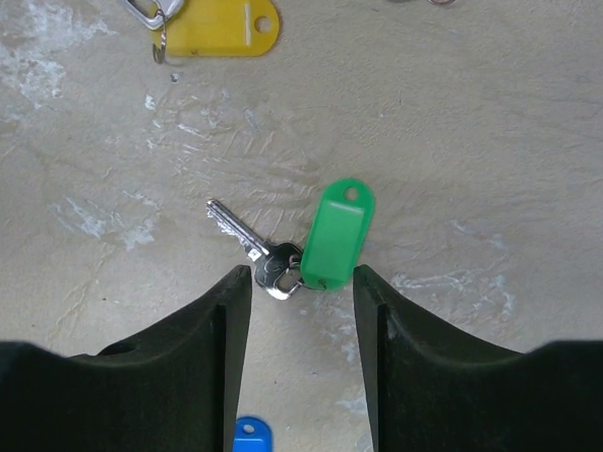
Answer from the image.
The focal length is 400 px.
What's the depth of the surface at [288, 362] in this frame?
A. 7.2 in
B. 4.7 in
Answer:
A.
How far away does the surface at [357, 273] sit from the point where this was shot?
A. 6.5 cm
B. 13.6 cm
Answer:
B.
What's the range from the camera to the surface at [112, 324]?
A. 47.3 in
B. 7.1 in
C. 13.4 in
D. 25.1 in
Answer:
B.
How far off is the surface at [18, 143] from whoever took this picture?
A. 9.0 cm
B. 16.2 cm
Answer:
B.
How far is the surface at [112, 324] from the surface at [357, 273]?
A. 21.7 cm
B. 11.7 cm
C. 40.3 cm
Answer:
B.
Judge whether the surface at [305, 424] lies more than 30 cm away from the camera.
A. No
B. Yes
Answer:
A.
